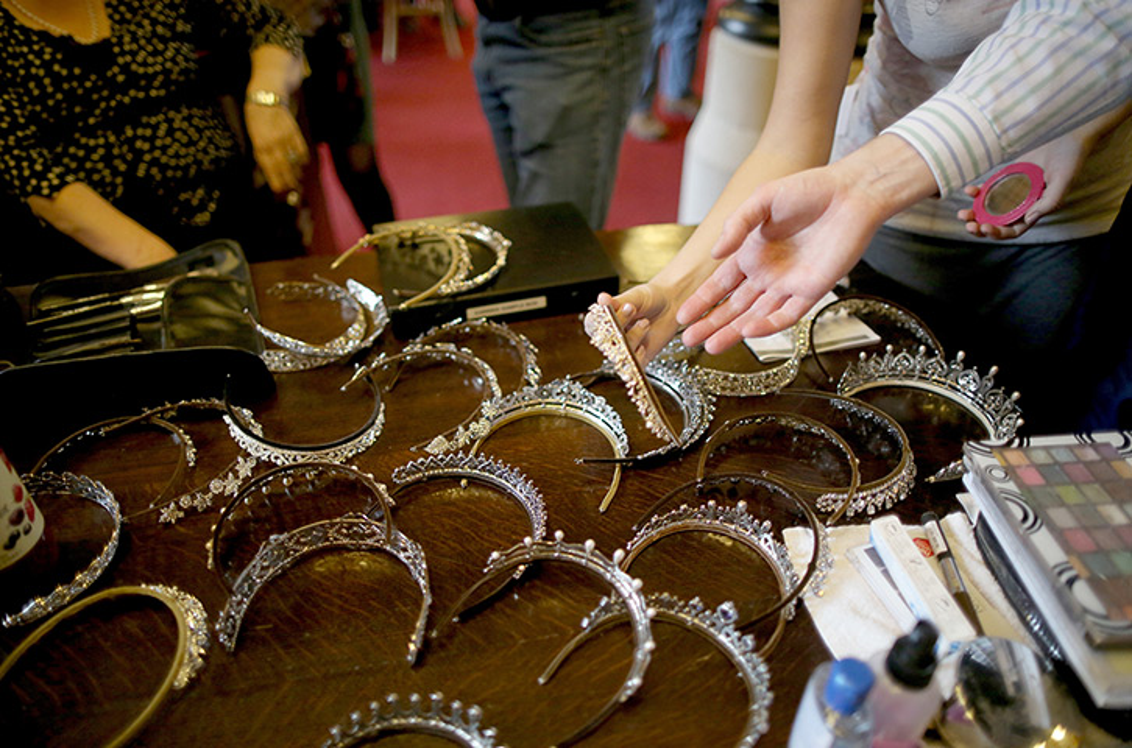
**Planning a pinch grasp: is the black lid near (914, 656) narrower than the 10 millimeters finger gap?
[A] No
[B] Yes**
A

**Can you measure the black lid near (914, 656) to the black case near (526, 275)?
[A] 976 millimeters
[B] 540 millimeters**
B

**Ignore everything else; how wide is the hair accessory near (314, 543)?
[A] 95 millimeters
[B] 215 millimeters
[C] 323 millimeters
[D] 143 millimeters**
D

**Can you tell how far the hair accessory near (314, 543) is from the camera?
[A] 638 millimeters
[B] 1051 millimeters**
A

